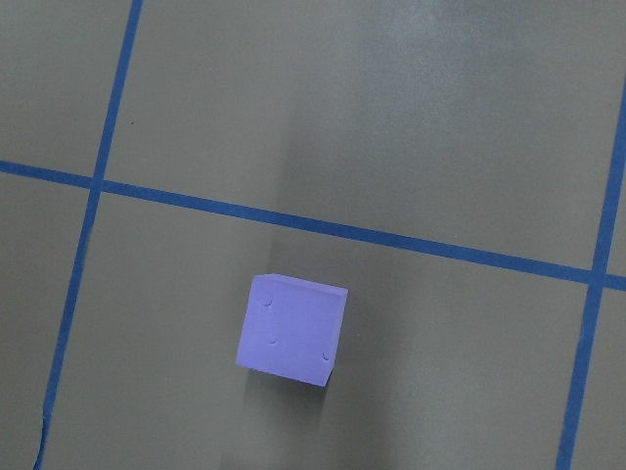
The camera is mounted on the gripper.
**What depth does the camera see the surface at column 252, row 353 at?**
296 mm

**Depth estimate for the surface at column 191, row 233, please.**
371 mm

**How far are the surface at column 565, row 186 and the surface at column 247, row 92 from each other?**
255 mm

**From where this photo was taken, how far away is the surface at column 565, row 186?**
330 mm

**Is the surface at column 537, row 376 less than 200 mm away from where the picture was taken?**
no

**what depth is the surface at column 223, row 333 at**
362 mm

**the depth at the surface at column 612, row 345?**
319 mm

